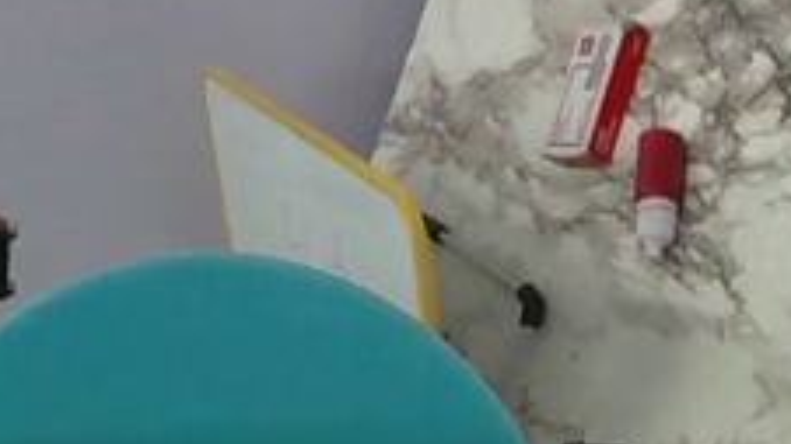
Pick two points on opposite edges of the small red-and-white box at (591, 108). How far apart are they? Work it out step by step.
True size ≈ 6.7 cm
Edge pixels: (573, 162), (618, 30)
Apparent size = √((618 - 573)² + (162 - 30)²) = 139 px
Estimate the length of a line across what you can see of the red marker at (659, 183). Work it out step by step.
True size ≈ 5.6 cm
Edge pixels: (659, 127), (659, 253)
Apparent size = 253 - 127 = 126 px
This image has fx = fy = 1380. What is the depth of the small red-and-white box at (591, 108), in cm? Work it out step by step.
Depth = focal length × true size / apparent size = 1380 × 6.7 / 139 = 66.5 cm
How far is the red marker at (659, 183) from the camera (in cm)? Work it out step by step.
Depth = focal length × true size / apparent size = 1380 × 5.6 / 126 = 61.3 cm
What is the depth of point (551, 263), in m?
0.68
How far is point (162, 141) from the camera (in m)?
0.88
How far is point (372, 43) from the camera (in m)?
0.93
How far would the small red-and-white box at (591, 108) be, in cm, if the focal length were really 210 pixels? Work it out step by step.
Depth = focal length × true size / apparent size = 210 × 6.7 / 139 = 10.1 cm
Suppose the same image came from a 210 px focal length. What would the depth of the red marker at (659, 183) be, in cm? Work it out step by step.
Depth = focal length × true size / apparent size = 210 × 5.6 / 126 = 9.3 cm
